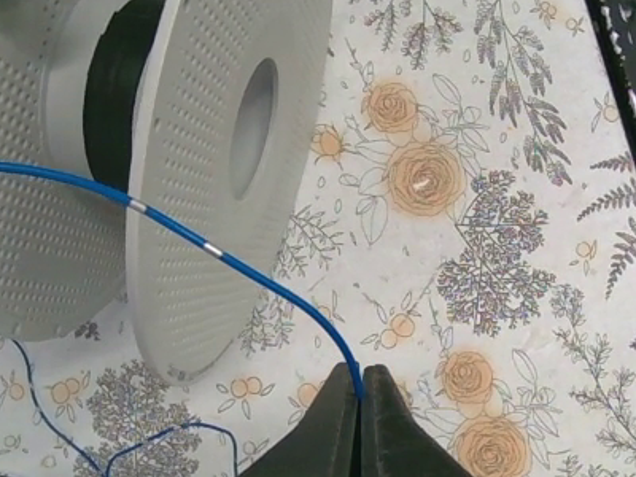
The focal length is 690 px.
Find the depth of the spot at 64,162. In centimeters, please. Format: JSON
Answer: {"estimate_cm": 24.2}
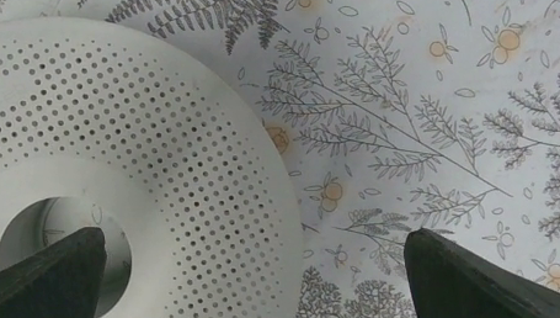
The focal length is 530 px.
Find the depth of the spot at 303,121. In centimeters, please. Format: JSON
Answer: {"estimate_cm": 29.3}
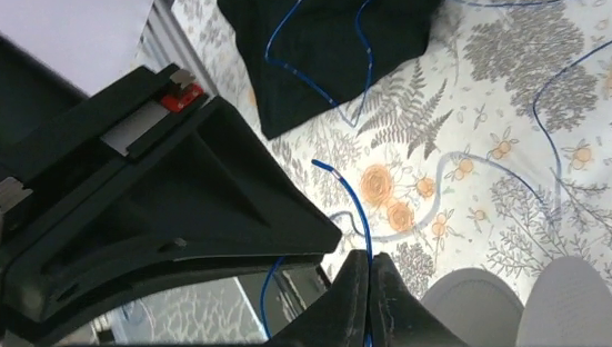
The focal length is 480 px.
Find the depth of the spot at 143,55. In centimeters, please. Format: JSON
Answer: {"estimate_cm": 83.1}
